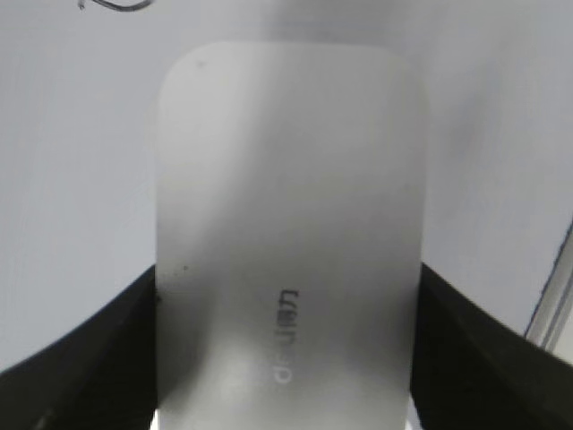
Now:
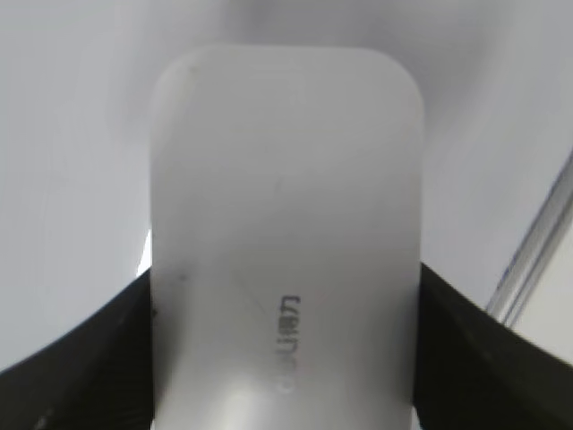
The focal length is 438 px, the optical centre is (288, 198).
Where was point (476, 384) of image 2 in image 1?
on the gripper
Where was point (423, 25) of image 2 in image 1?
[504, 51]
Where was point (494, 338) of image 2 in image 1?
on the gripper
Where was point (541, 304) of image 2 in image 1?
out of view
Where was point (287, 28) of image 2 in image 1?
[396, 48]
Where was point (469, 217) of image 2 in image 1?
[543, 214]
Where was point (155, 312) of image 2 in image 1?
on the gripper
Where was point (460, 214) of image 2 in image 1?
[535, 211]
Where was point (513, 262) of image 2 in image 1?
out of view
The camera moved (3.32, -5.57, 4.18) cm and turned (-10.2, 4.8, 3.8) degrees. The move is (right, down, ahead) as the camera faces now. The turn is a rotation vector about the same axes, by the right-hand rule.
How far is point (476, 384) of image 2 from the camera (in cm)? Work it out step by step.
Match in image 1: it moves with the camera, so can't triangulate
Depth ≈ 7.6 cm
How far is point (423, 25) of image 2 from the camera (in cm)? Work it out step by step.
Match in image 1: (504, 51)
Lens distortion: small
Corrected for the turn = (504, 51) rotated by (10.2, -4.8, -3.8) degrees = (462, -49)
Parallax in y = -49 - 25 = -74 px
Pixels from centre = -49 - 198 = -247 px
Depth = (focal length * move down - pixels from centre * move ahead) / parallax = (438 * (-5.57) - (-247) * 4.18) / (-74) = (-2439.66 - (-1032.46)) / (-74) = -1407.2 / (-74) = 19.0 cm
